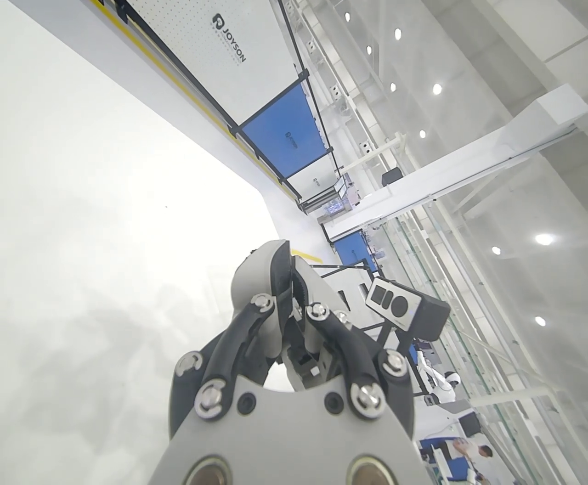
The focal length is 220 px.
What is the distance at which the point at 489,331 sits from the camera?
403.4 centimetres

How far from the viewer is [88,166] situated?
23.5 centimetres

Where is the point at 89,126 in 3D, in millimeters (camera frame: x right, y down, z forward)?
(-250, -161, 254)

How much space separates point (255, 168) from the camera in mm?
2350

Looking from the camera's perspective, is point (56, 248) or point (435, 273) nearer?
point (56, 248)

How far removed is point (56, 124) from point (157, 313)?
9.29 inches

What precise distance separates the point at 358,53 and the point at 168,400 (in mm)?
6501

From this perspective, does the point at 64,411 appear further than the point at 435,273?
No

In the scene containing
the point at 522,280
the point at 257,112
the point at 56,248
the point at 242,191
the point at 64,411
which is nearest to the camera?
the point at 64,411

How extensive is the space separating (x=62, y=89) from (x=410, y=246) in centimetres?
526.8

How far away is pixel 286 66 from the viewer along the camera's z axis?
1.75m

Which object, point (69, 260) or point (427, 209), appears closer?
point (69, 260)

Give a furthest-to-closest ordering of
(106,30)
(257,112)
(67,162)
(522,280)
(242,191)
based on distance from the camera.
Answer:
(522,280) → (257,112) → (106,30) → (242,191) → (67,162)

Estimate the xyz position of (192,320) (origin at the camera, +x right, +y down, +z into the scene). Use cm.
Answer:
(-12.9, 9.0, 28.1)

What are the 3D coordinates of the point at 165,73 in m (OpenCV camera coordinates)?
(-0.874, -1.287, 1.448)

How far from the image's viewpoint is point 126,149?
0.958ft

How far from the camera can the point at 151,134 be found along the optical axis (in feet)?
1.14

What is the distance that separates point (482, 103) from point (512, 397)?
15.293 feet

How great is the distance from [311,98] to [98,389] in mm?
2616

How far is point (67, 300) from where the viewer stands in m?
0.17

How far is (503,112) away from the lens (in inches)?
94.60

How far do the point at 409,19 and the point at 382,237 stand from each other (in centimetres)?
361.6

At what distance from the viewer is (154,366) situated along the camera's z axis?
21.5cm
